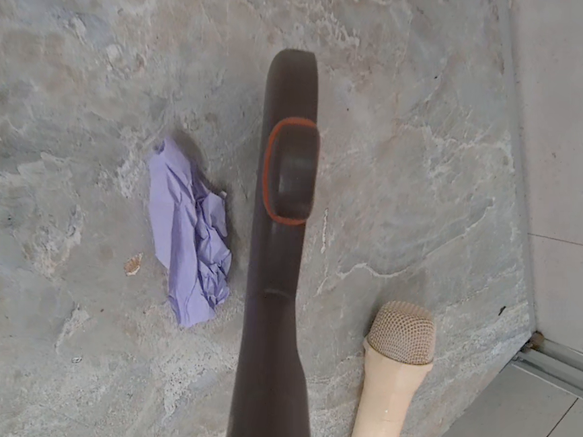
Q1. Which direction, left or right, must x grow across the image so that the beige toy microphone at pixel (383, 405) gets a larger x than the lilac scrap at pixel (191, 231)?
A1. Right.

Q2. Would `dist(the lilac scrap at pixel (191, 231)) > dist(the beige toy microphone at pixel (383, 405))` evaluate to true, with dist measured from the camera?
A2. No.

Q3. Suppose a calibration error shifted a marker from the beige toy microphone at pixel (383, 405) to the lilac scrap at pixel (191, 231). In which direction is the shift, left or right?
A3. Left.

